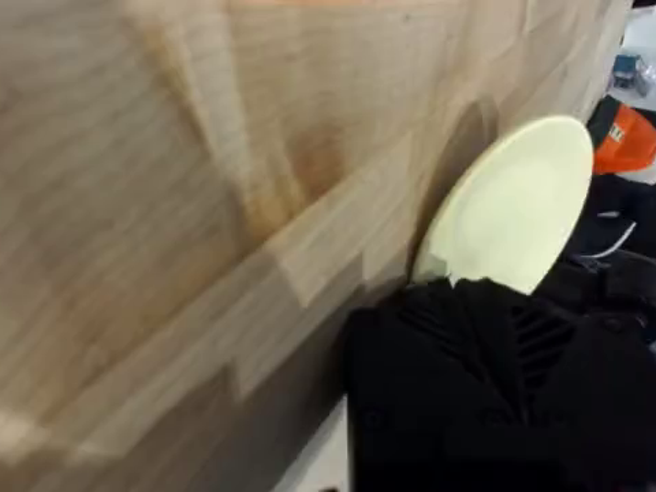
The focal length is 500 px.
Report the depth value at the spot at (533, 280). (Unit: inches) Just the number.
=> 8.8
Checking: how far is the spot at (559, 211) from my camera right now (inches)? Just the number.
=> 8.4
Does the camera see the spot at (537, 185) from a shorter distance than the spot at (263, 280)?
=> no
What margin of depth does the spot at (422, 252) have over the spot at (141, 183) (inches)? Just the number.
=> 4.3
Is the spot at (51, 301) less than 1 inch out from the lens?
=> no
